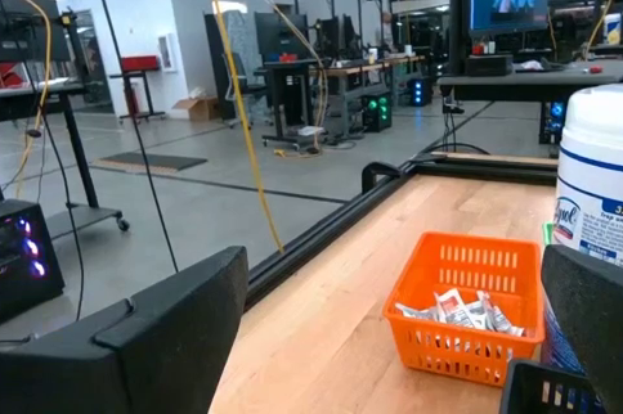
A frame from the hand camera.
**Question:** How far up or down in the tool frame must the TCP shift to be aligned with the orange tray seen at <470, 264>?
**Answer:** Down 15.3 centimetres.

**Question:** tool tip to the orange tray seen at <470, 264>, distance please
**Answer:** About 31.7 centimetres.

